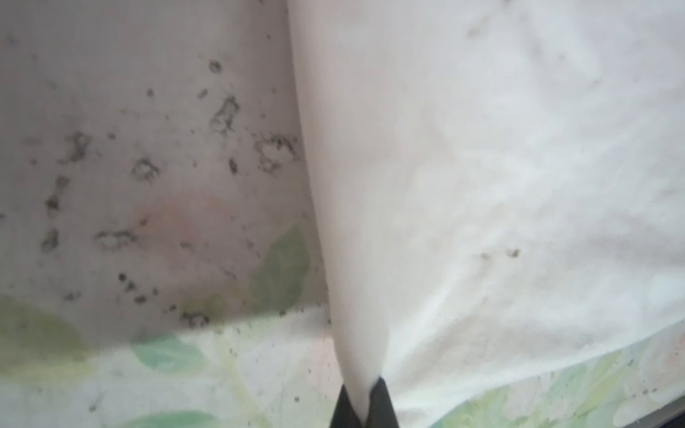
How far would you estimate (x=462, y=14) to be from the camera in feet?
0.25

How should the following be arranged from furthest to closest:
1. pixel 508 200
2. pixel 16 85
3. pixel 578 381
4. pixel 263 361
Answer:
pixel 578 381 > pixel 263 361 > pixel 508 200 > pixel 16 85

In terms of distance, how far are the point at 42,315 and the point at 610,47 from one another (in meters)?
0.17

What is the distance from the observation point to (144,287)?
3.79 inches

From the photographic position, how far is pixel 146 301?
0.10 meters

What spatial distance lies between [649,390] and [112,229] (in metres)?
0.38

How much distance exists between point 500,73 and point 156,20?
0.278ft

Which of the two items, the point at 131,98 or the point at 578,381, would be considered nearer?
the point at 131,98

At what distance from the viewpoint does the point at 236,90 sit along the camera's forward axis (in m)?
0.09

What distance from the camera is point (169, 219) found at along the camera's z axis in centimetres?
9.2

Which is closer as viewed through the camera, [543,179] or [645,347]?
[543,179]

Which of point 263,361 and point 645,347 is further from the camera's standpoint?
point 645,347

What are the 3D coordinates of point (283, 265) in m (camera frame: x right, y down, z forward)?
(-0.019, 0.016, 0.107)

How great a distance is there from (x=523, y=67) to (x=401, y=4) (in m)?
0.04

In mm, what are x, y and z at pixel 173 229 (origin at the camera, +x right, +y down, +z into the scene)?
(-47, 4, 94)

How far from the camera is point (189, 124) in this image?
0.283 ft

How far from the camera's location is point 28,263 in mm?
86

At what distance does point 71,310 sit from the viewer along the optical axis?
0.304 ft

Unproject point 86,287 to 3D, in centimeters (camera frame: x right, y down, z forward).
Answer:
(-7.0, 1.9, 9.2)

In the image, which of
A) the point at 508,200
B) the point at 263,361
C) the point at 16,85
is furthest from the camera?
the point at 263,361

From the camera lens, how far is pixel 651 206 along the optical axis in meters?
0.11

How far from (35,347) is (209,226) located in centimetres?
5.5

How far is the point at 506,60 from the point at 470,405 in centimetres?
16.4
